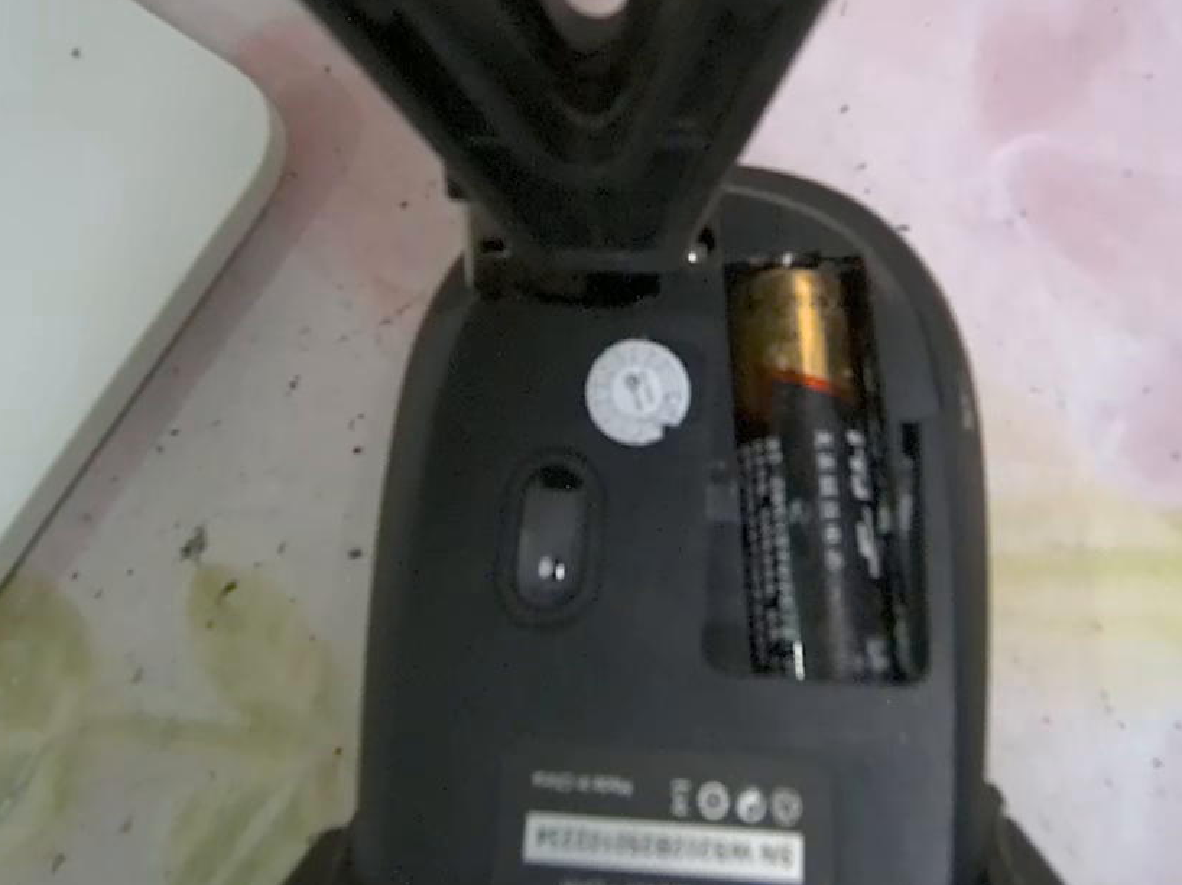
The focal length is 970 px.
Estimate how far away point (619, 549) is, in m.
0.09
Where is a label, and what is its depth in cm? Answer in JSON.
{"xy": [665, 865], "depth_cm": 8.0}
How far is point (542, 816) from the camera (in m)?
0.08
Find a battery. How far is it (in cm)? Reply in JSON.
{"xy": [799, 347], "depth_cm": 9.7}
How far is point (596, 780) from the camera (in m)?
0.08
